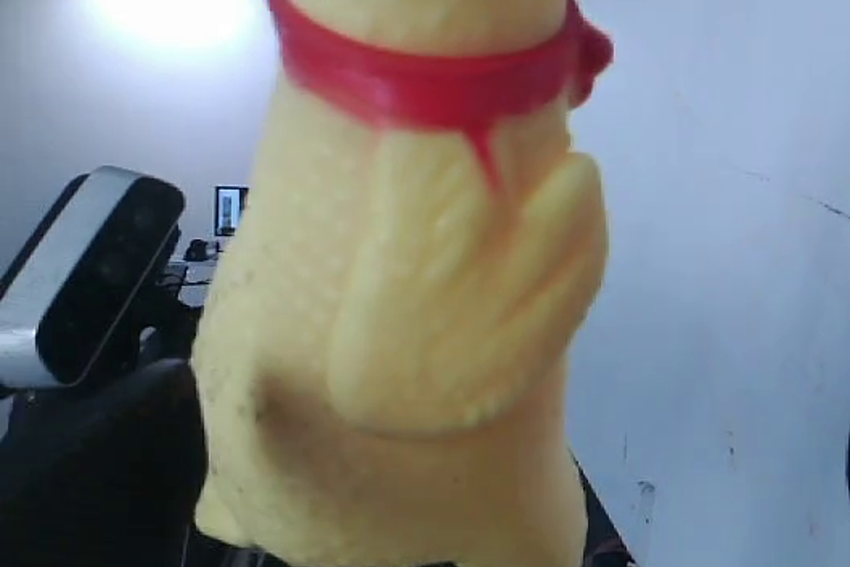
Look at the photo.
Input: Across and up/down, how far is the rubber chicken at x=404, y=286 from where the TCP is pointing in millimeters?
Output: To aim the arm at the rubber chicken at x=404, y=286, jog it 15 mm to the left and 34 mm up.
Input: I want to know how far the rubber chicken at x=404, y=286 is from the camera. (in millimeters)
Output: The depth of the rubber chicken at x=404, y=286 is 96 mm.
